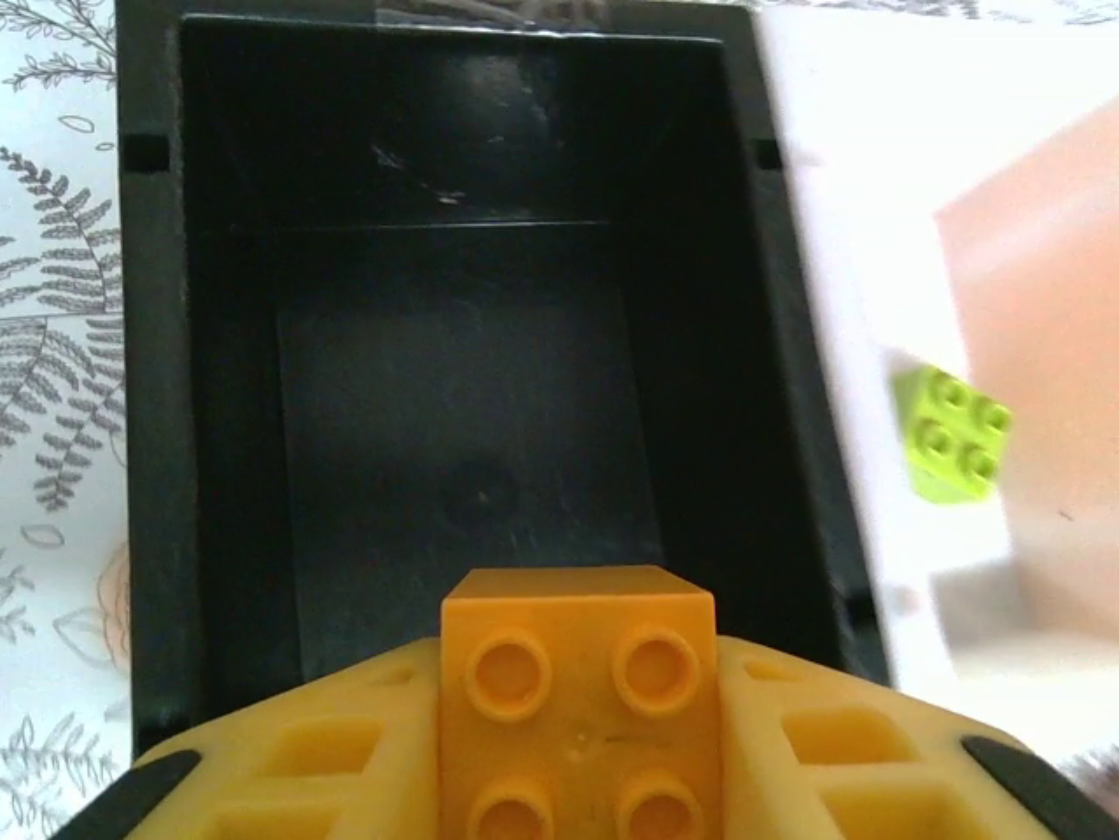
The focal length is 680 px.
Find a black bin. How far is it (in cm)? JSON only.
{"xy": [464, 289], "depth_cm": 19.4}
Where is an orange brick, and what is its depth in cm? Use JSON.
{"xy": [581, 686], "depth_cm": 7.6}
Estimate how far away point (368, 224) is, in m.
0.189
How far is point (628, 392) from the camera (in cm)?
19.9
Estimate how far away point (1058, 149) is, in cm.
19.1
